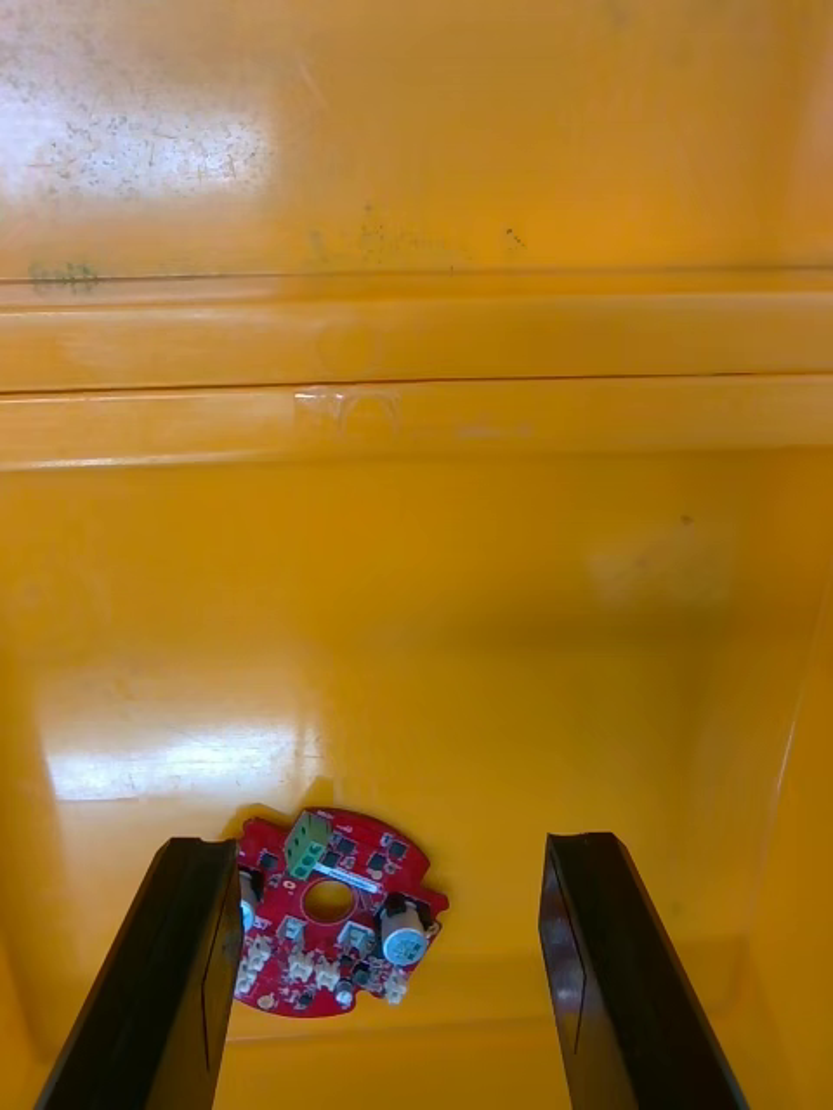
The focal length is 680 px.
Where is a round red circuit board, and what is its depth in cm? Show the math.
Position in the image: (332, 911)
Endpoints: (251, 912), (437, 914)
Size in pixels = sqrt((437 - 251)**2 + (914 - 912)**2) = 186 px
Real size ~ 7.1 cm
Depth = focal length * real size / size in pixels = 680 * 7.1 / 186 = 26.0 cm
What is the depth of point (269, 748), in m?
0.236
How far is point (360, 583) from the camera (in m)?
0.215
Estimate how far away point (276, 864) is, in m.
0.246
